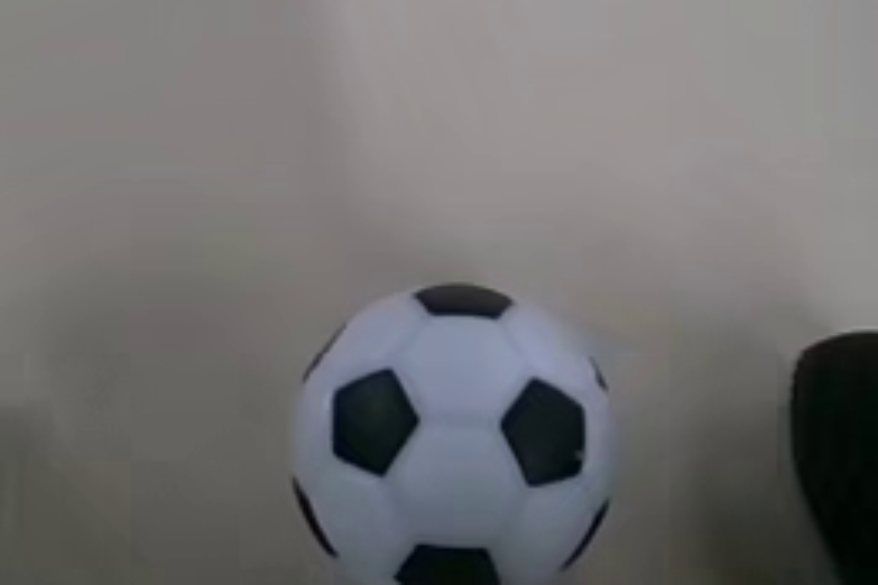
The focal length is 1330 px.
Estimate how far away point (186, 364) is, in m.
0.11
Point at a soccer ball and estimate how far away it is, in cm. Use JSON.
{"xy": [455, 435], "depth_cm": 8.2}
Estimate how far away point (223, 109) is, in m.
0.12
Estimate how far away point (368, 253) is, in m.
0.11
